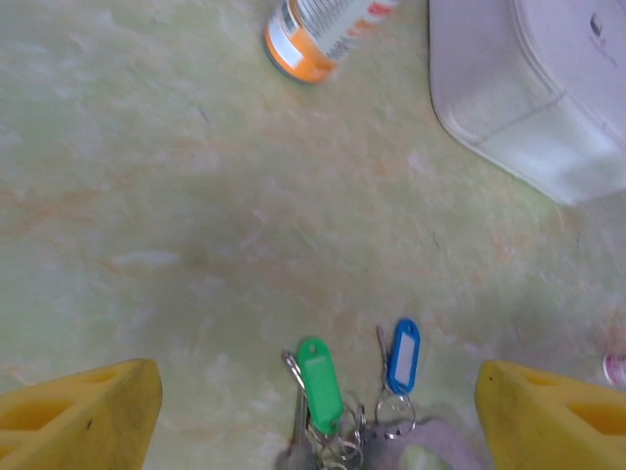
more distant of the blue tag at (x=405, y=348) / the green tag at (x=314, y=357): The blue tag.
